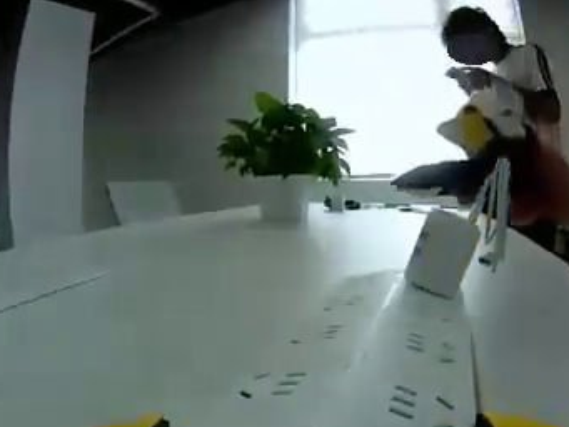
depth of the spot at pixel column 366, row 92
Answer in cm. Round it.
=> 224 cm
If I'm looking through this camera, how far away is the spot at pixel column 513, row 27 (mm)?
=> 1850 mm
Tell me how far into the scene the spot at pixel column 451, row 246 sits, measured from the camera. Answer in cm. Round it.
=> 24 cm
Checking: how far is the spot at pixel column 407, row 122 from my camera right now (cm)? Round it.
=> 216 cm
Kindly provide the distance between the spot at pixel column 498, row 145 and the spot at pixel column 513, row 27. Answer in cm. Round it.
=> 248 cm
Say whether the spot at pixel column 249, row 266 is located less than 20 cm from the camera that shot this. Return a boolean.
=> false
